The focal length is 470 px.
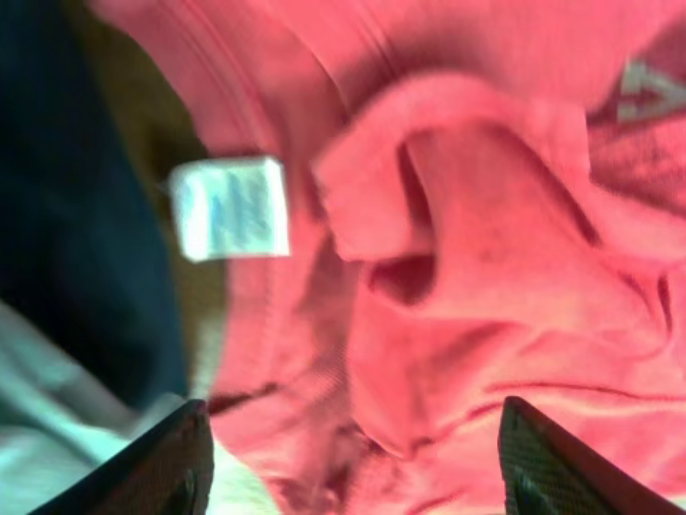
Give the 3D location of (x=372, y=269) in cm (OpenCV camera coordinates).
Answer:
(1.1, 0.5, 17.7)

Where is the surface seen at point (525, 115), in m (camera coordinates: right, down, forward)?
(0.061, -0.047, 0.152)

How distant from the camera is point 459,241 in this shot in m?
0.170

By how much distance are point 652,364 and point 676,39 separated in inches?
4.60

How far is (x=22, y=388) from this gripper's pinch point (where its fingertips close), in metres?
0.088

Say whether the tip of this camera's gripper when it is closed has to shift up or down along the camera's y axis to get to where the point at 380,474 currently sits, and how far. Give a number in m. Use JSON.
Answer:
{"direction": "down", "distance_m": 0.066}

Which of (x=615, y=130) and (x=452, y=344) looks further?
(x=452, y=344)

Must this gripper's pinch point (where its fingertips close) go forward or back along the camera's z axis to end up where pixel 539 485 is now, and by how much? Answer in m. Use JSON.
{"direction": "back", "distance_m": 0.020}

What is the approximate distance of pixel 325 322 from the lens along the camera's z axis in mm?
187

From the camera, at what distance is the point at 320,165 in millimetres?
165

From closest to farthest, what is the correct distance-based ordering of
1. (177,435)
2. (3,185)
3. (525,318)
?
(177,435)
(3,185)
(525,318)

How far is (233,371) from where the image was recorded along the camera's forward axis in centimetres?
20.1

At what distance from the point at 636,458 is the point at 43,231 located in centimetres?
24.5

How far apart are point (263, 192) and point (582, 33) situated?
0.379ft

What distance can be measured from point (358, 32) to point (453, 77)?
0.035 metres

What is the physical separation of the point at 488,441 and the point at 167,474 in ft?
0.524

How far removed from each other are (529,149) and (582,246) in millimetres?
41

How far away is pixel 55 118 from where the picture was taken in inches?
5.54

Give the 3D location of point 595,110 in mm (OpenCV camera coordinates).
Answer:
(83, -48, 149)

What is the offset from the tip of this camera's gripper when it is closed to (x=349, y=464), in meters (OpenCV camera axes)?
(0.001, 0.061, 0.117)

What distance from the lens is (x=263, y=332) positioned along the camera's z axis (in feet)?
0.632

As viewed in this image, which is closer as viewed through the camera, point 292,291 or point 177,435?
point 177,435

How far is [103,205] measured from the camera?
0.151 m

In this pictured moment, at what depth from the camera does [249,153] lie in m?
0.168

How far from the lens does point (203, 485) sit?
0.092 meters

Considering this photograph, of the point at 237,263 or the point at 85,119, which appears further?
the point at 237,263

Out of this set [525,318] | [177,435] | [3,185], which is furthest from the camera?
[525,318]
